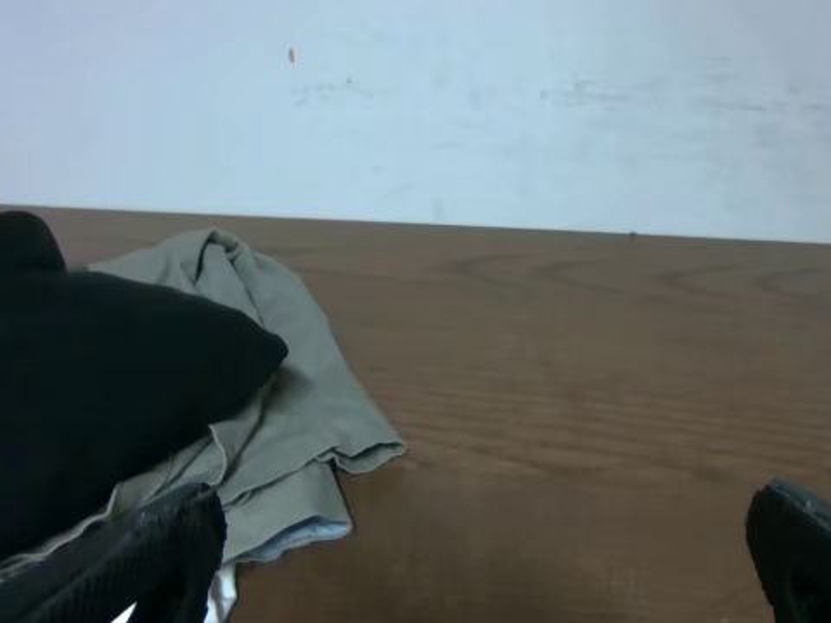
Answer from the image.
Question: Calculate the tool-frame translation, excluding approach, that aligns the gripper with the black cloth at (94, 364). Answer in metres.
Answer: 0.187 meters to the left; 0.065 meters down

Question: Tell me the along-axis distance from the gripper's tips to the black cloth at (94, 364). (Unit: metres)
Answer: roughly 0.154 meters

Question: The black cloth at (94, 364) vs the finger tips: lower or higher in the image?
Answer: higher

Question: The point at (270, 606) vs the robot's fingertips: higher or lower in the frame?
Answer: lower

